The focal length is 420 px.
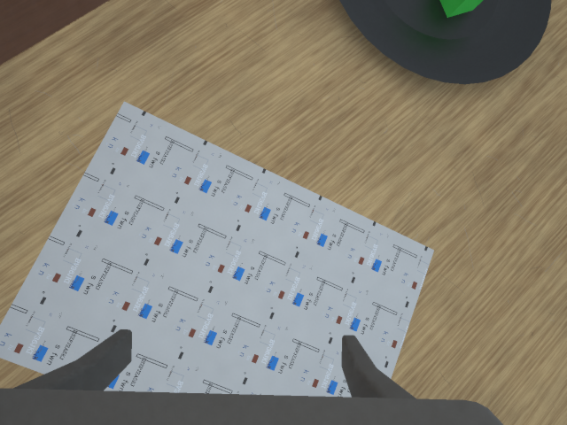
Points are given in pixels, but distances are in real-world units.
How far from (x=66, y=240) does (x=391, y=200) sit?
270 millimetres

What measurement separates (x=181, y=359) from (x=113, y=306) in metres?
0.065

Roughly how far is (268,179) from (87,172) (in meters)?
0.144

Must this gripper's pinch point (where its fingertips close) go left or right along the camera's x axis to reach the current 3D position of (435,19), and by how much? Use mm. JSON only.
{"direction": "right", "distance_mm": 166}

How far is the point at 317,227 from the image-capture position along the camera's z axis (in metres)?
0.365

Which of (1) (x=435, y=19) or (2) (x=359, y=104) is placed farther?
(1) (x=435, y=19)

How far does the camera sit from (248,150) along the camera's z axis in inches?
14.21

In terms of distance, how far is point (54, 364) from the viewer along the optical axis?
307 mm

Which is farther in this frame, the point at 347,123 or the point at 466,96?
the point at 466,96

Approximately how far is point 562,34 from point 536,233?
0.730 feet

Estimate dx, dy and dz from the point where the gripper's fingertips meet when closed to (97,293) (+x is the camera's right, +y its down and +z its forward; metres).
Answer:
(-0.123, 0.013, 0.170)

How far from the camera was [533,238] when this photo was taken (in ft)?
1.350

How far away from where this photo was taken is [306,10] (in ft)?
1.286

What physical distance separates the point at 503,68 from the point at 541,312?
237mm

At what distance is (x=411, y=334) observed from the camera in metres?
0.370

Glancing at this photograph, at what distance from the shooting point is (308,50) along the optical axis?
0.387 metres

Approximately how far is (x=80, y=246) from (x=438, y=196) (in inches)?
12.19

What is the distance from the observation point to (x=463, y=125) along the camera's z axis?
16.22 inches

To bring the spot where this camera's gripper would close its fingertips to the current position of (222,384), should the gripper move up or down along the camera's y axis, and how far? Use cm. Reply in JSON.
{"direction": "down", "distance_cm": 8.6}

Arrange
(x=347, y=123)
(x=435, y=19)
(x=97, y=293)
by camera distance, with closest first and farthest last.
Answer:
(x=97, y=293) < (x=347, y=123) < (x=435, y=19)

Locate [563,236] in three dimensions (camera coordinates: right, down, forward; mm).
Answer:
(276, 24, 419)

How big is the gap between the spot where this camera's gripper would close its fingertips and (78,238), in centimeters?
22.3

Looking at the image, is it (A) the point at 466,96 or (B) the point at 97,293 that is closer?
(B) the point at 97,293

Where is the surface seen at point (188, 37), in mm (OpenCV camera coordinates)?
(-82, -150, 363)

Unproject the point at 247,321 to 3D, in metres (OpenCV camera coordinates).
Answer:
(-0.029, 0.088, 0.341)

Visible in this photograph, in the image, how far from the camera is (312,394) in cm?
34.4

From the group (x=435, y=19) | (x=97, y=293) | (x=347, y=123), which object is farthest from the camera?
(x=435, y=19)
